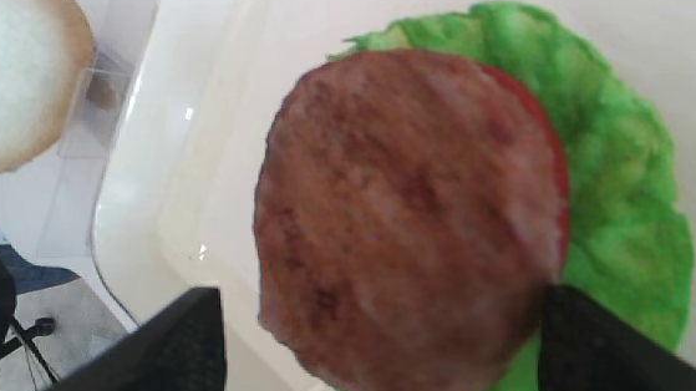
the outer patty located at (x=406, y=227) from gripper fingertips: 2.1 centimetres
